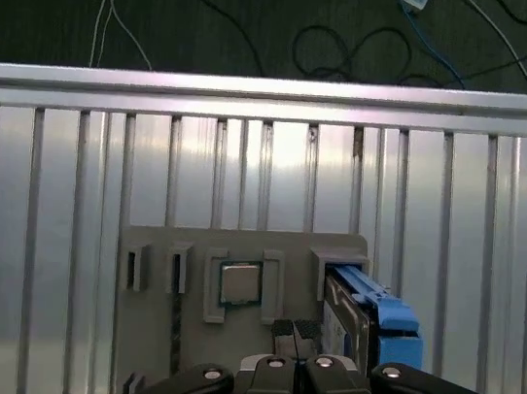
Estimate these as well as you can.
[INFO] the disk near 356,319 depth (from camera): 19.9cm
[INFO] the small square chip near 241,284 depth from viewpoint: 31.8cm
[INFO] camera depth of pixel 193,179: 33.6cm
